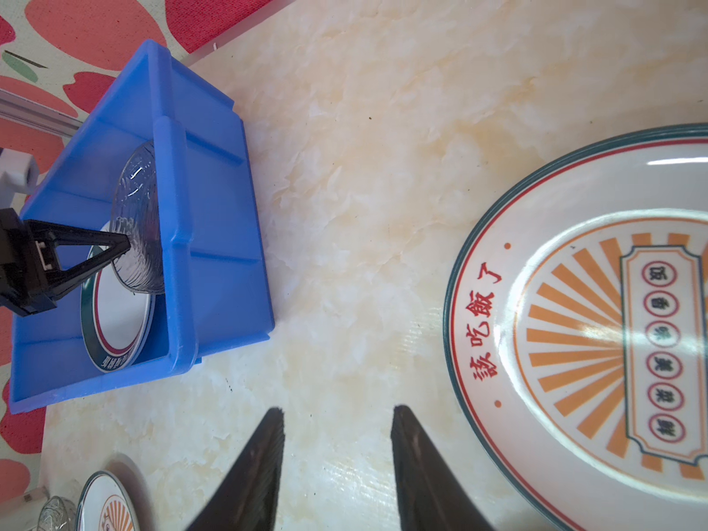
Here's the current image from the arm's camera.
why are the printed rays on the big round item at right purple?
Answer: they're orange, not purple
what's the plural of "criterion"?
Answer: criteria
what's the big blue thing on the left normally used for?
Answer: It's for storing or carrying items.
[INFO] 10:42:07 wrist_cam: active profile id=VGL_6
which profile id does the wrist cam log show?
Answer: VGL_6
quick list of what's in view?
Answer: plates, blue bin, clear glassware, black grippers, marbled tabletop
What's the depth to the sunburst plate at (620, 331)?
Answer: approximately 15.2 centimetres
